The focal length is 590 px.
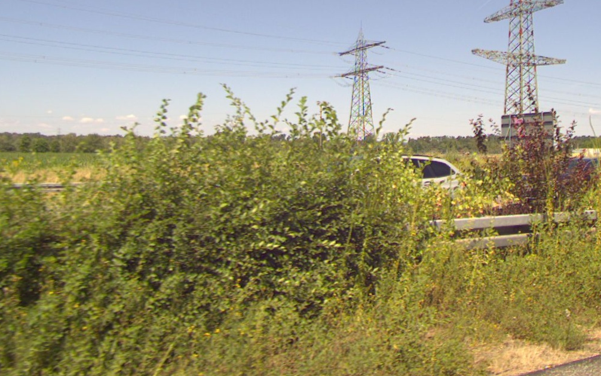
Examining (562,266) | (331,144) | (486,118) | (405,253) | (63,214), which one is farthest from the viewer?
(486,118)

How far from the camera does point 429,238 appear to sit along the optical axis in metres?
4.80

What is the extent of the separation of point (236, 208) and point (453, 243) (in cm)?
183

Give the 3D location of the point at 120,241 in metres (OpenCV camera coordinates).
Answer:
(-1.16, 0.33, 3.95)

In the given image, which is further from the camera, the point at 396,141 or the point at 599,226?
the point at 599,226

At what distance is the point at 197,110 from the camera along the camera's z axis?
4153 mm

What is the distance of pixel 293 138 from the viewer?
13.9 ft

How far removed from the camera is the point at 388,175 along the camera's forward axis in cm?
547

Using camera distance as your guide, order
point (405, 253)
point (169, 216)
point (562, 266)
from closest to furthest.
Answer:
point (169, 216), point (405, 253), point (562, 266)

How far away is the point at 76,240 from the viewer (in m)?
3.97

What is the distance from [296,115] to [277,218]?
2.59 ft

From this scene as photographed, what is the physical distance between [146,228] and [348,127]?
178 centimetres

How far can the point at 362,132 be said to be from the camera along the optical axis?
4735 millimetres

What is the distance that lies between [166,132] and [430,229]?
91.3 inches

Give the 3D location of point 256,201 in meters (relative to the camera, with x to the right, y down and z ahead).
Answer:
(-0.31, 0.09, 4.26)

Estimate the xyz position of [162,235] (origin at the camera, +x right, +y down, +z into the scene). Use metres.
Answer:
(-0.93, 0.30, 4.10)

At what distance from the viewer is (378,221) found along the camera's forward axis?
496 cm

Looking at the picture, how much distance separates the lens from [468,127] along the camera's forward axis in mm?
6084

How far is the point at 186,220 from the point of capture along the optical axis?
4145 millimetres

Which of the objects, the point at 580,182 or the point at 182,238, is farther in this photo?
the point at 580,182

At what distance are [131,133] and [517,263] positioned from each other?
357 centimetres

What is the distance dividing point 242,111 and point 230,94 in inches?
9.1

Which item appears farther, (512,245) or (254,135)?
(512,245)
